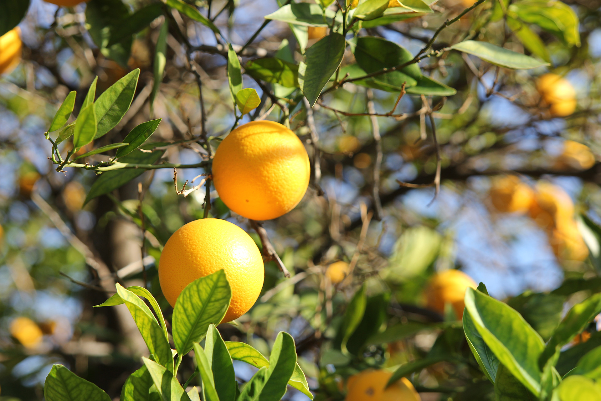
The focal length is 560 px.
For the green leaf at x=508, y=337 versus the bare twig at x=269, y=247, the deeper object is the bare twig.
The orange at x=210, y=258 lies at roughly 38.4 cm from the camera.
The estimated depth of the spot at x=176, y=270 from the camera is 38.9 cm.
